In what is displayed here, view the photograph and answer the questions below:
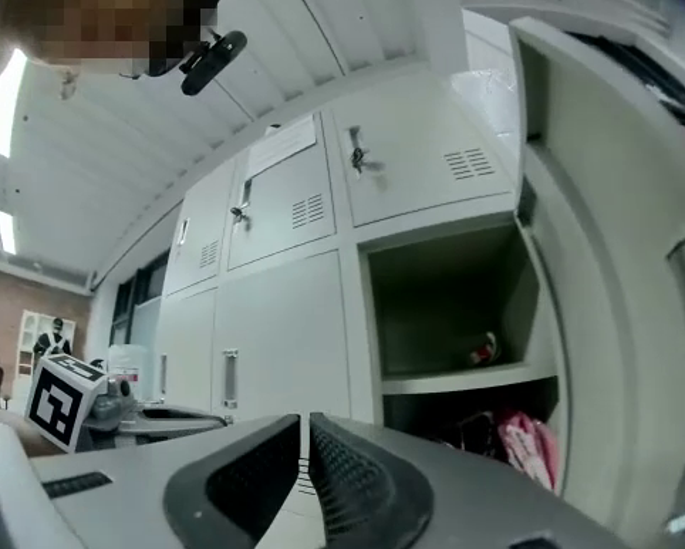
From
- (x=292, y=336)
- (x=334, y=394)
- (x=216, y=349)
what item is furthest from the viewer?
(x=216, y=349)

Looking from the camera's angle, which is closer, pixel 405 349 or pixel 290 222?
pixel 290 222

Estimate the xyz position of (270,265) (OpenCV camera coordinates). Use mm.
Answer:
(-130, -19, 379)

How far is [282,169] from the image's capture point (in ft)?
1.555

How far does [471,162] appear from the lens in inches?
12.29

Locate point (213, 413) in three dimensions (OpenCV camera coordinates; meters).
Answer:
(-0.240, 0.261, 0.307)

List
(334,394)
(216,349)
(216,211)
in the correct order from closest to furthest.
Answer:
(334,394), (216,349), (216,211)

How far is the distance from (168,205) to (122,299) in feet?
6.328

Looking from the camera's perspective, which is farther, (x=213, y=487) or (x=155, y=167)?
(x=155, y=167)

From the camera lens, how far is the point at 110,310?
2061mm

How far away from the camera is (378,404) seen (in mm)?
243

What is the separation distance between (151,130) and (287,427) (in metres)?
2.091

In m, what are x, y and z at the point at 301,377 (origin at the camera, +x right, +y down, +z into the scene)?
(-0.056, 0.148, 0.280)

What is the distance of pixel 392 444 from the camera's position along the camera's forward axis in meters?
0.066

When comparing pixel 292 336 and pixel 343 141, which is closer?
pixel 292 336

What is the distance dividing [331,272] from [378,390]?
181 millimetres

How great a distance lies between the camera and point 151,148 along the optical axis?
4.031ft

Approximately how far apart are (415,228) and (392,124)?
24.9 centimetres

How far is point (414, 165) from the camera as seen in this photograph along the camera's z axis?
34.5cm

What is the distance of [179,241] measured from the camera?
1.860ft

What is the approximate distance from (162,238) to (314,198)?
2.387m

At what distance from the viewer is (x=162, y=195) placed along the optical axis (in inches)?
65.15

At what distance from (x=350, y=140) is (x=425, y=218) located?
24.9 cm
